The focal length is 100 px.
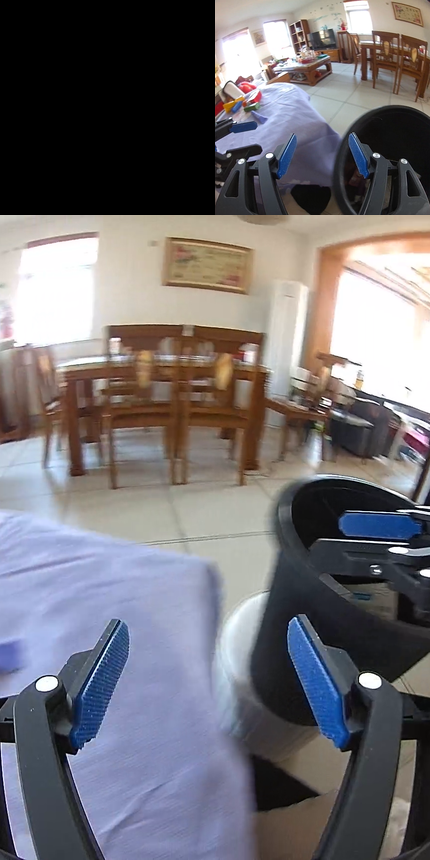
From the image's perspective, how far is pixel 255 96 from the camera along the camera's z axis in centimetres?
38.4

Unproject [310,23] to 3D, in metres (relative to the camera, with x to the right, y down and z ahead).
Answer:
(-0.508, -3.597, 3.271)

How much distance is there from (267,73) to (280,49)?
5.057 feet

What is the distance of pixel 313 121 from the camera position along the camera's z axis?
0.834ft

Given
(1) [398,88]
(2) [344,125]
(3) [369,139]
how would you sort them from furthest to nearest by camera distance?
(1) [398,88] > (2) [344,125] > (3) [369,139]

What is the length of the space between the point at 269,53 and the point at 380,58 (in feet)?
12.546

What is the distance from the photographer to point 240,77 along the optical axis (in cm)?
203.5

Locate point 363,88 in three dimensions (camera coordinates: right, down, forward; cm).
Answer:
(74.4, -34.5, 172.8)

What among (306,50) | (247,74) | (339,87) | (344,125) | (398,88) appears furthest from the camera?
(247,74)

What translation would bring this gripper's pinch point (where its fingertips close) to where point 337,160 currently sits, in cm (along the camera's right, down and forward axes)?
(2.6, 4.8, 2.6)

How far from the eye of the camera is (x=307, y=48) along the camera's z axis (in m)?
3.777

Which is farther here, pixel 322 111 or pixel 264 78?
pixel 264 78

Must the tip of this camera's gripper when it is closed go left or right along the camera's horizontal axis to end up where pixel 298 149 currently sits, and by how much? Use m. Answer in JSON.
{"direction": "left", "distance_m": 0.052}

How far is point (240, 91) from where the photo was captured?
915 mm

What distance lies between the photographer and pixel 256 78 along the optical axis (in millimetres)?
3088

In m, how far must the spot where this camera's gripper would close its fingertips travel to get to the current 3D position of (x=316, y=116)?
0.143

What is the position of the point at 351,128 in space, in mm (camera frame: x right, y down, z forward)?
(57, 42, 197)

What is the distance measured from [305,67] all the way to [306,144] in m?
1.881

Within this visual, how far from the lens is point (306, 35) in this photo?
3.505 m

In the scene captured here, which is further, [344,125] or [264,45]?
[264,45]

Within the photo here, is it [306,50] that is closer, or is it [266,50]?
[306,50]

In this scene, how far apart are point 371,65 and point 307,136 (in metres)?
2.684

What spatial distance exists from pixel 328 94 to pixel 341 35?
96.25 inches

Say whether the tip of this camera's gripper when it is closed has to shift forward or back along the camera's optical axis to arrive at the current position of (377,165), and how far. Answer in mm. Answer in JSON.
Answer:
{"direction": "back", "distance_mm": 68}

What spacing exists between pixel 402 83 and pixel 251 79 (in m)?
3.975

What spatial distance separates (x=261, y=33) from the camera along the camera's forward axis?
2.632 meters

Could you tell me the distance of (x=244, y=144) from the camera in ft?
0.672
